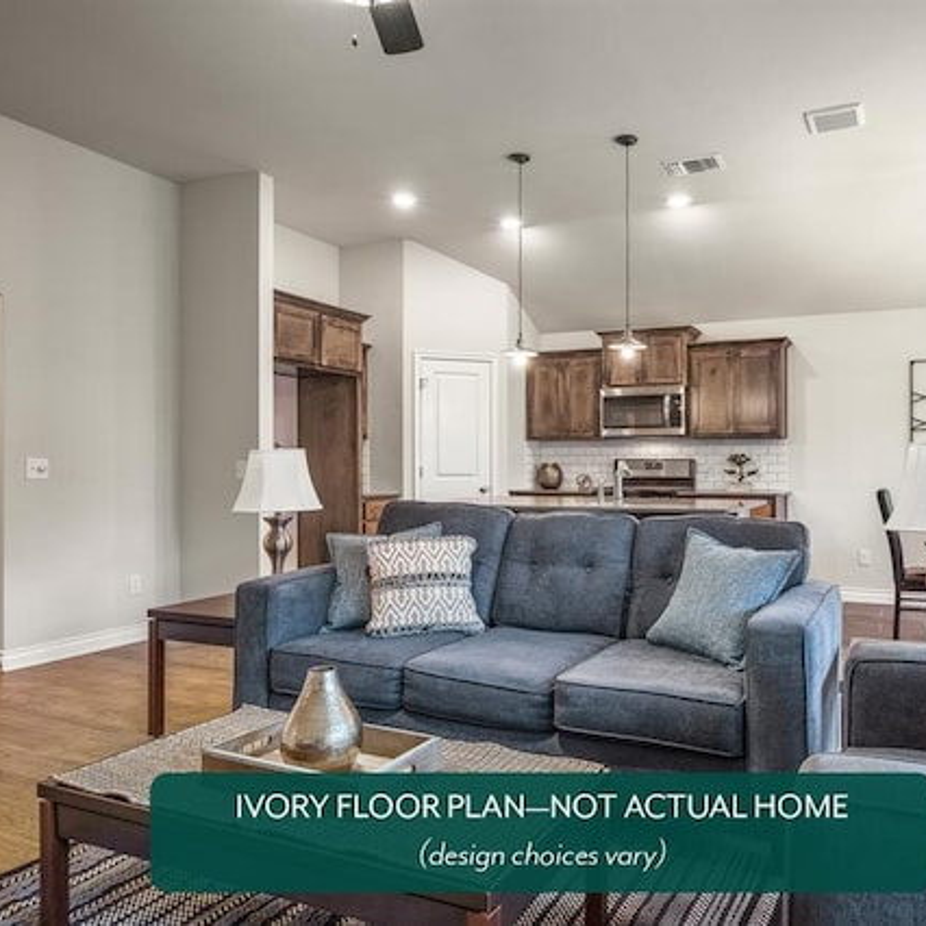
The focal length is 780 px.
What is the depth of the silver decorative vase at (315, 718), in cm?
161.6
